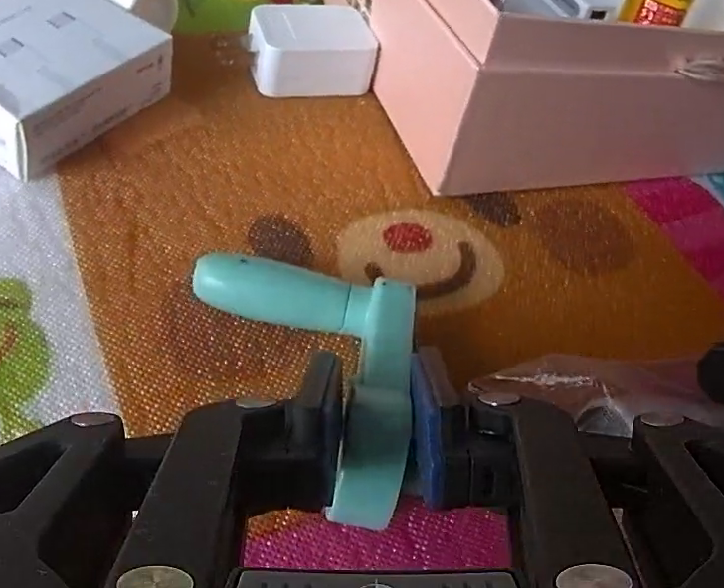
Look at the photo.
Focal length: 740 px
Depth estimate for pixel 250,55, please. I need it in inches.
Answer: About 11.1 in from the camera.
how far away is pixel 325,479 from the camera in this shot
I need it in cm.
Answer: It's 10.6 cm away.
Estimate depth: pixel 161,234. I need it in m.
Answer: It's roughly 0.210 m from the lens.
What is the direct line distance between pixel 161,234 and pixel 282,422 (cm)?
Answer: About 11.7 cm, straight-line.
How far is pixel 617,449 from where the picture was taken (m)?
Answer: The camera is 0.098 m from pixel 617,449.
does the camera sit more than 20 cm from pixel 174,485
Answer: nope
